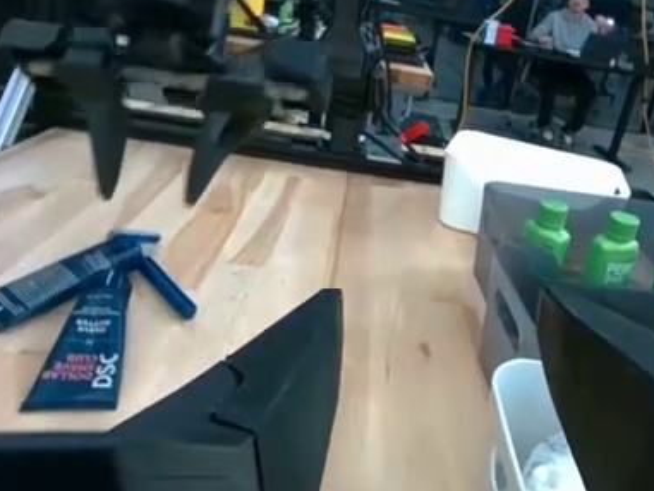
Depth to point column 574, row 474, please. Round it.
21cm

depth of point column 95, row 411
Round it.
32cm

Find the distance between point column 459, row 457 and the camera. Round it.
31cm

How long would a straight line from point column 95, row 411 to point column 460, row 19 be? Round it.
390cm

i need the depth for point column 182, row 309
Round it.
40cm

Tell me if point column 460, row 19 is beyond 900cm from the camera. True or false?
false

